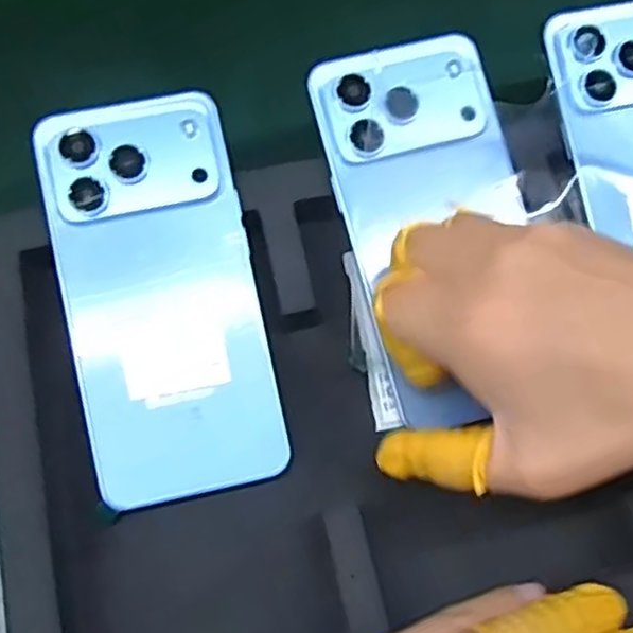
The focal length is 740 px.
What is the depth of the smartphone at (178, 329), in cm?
30.3
